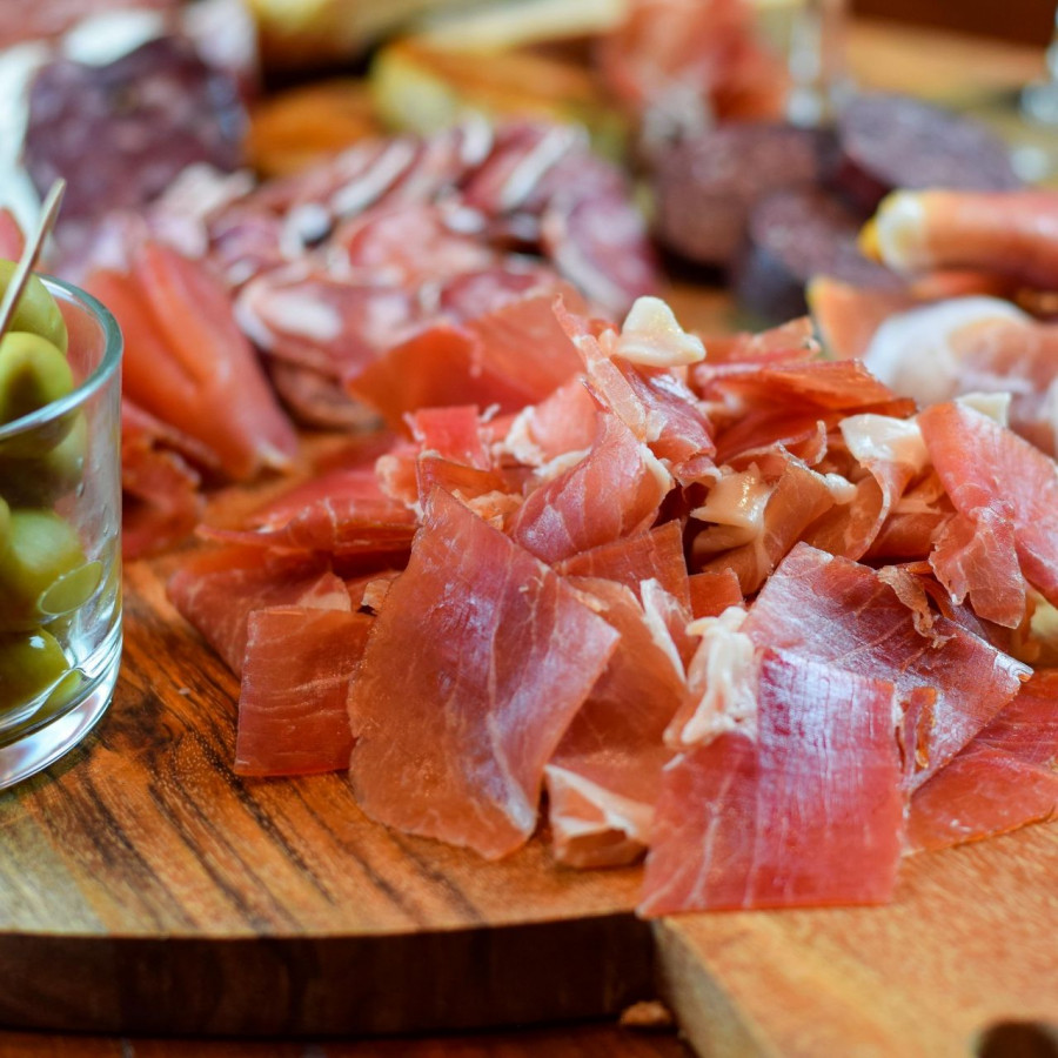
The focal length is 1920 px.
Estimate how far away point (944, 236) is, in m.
0.476
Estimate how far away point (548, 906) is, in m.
0.323
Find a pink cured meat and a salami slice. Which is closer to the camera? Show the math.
Pink cured meat: at (469, 684), depth ≈ 34.3 cm
Salami slice: at (915, 149), depth ≈ 55.7 cm
Compare the depths: 34.3 < 55.7
Closer to the camera: pink cured meat
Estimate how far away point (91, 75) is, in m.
0.578
